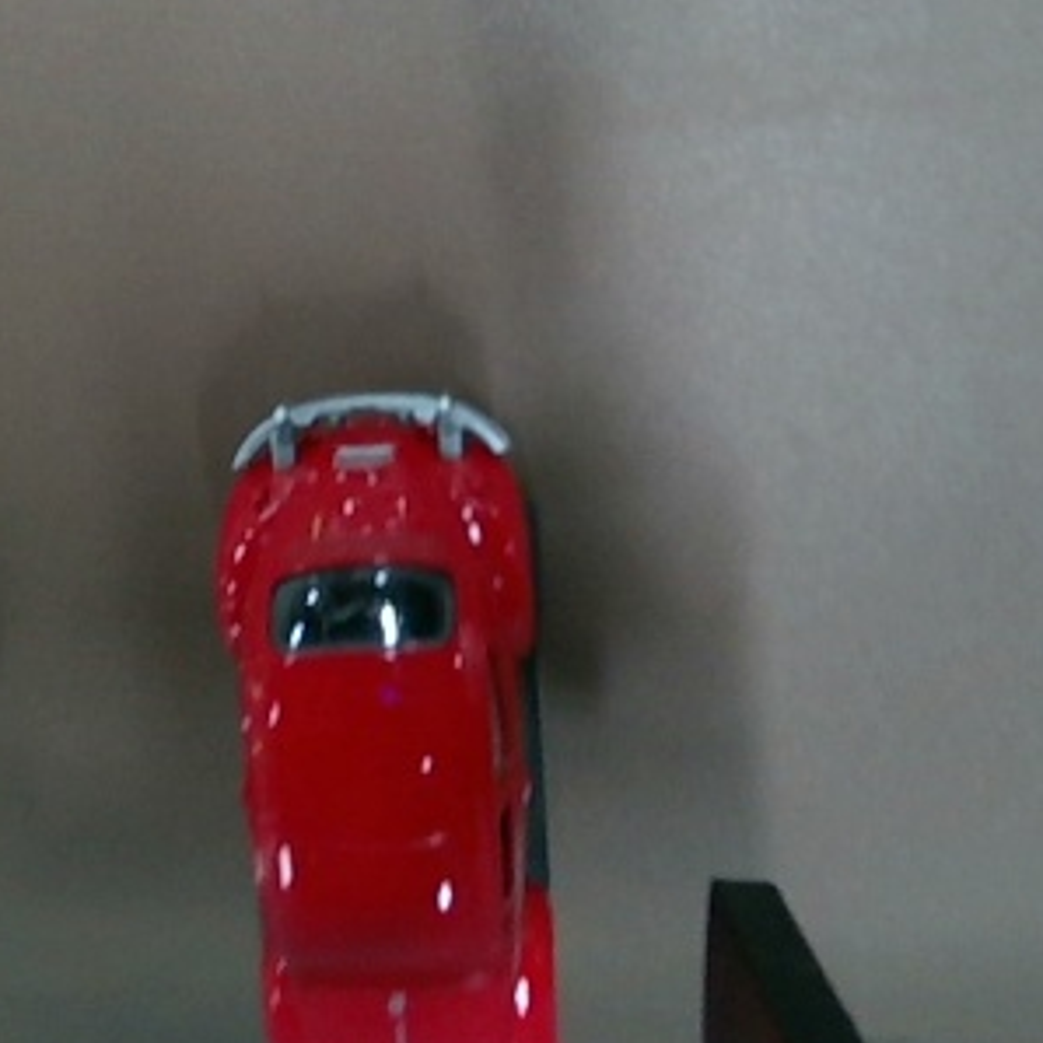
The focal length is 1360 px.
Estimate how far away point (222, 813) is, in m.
0.216
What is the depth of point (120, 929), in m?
0.221
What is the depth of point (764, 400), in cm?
19.6
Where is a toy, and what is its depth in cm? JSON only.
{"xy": [376, 558], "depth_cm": 17.0}
